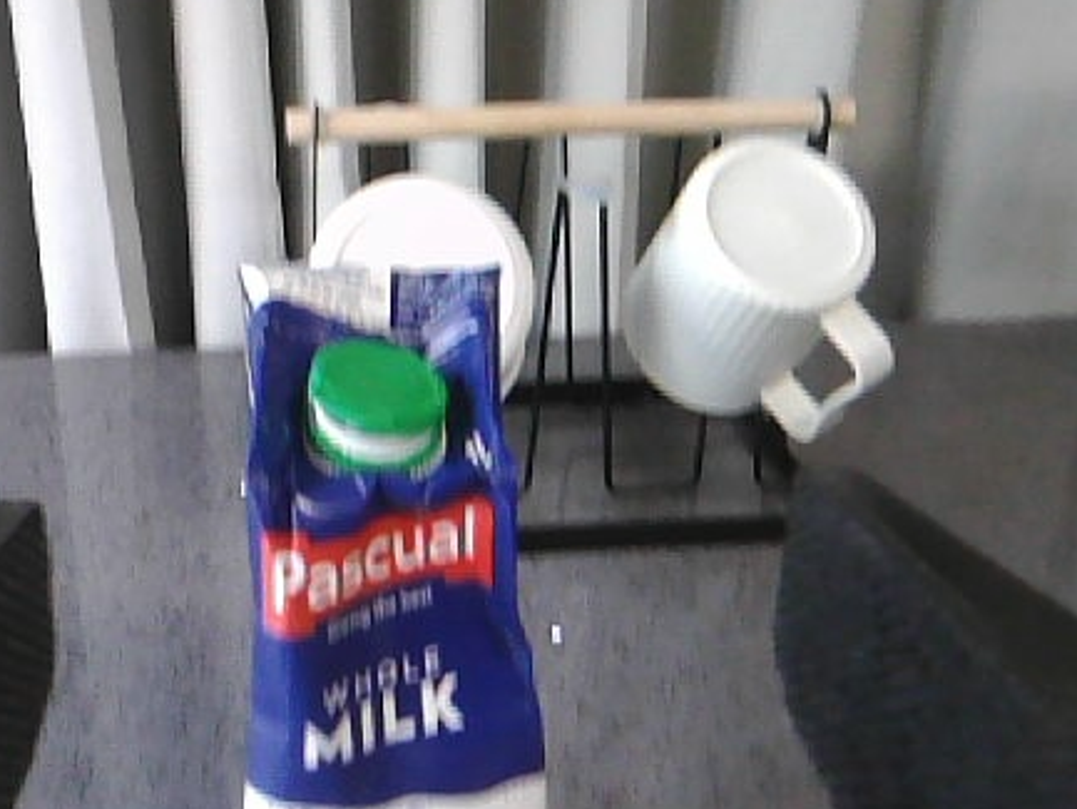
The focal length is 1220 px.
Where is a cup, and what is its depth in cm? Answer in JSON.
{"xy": [752, 270], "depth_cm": 46.0}
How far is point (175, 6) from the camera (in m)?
0.627
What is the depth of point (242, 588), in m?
0.496
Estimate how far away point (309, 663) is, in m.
0.251
